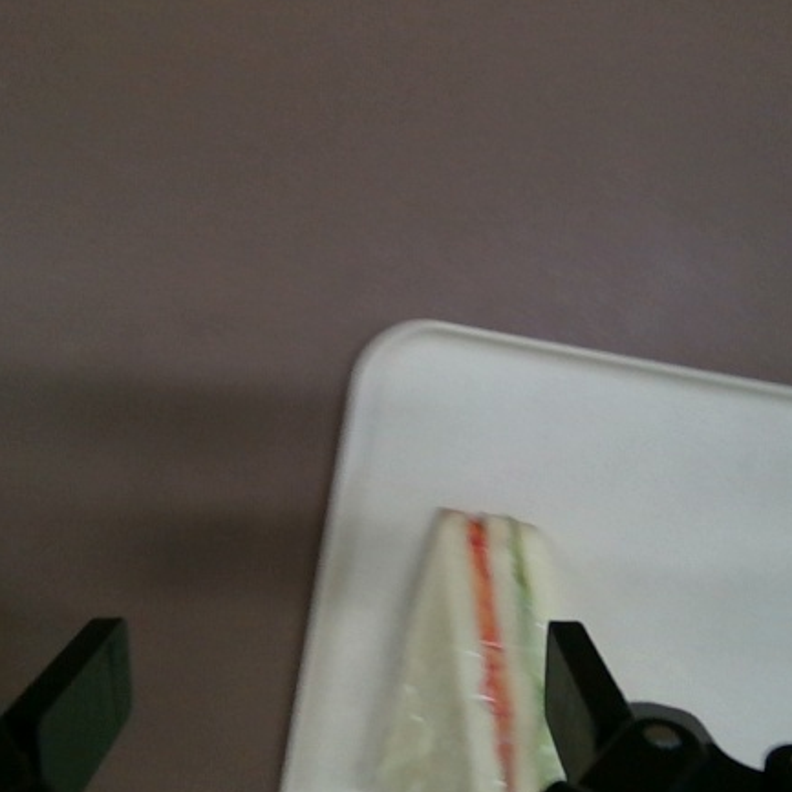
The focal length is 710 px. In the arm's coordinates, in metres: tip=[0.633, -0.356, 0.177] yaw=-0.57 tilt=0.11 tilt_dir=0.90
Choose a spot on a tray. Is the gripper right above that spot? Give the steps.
Tray: pixel (723, 558)
Spot straight below the gripper: (365, 492)
Error right in the picture ≈ 0.173 m
Error up in the picture ≈ -0.035 m
Picture right, in the arm's axes = (cos(yaw), sin(yaw)) = (cos(-0.57), sin(-0.57)) = (0.842, -0.540)
Picture up, in the arm's axes = (-sin(yaw), cos(yaw)) = (0.540, 0.842)
Move = error right · picture right + error up · picture up = 0.173 · (0.842, -0.540) + (-0.035) · (0.540, 0.842) = (0.127, -0.123) m
Goal = tip + move = (0.633, -0.356) + (0.127, -0.123) = (0.760, -0.479) m
Length of the move = √(0.127² + (-0.123)²) = 0.177 m
Lined up (within 0.02 m)? 0.177 ≥ 0.02, so no
